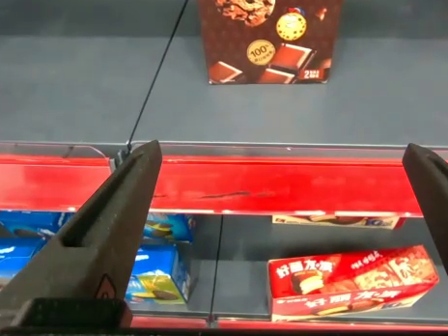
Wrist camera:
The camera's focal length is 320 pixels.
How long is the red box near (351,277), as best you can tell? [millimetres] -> Approximately 250 mm
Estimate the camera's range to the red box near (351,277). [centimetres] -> Approximately 46.7 cm
